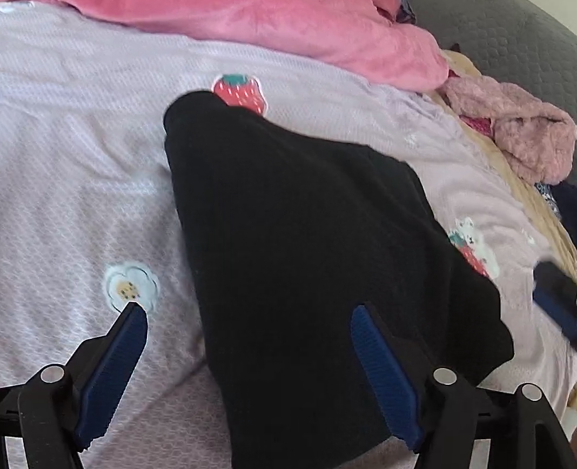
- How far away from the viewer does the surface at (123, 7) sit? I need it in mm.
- approx. 315 millimeters
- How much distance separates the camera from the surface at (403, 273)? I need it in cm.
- approx. 20.4 centimeters
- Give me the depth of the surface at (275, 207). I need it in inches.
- approx. 6.9 inches
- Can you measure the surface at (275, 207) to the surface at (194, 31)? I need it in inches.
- approx. 12.8 inches
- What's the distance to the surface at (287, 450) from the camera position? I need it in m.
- approx. 0.120 meters
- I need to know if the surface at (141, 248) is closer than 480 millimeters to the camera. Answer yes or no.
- yes
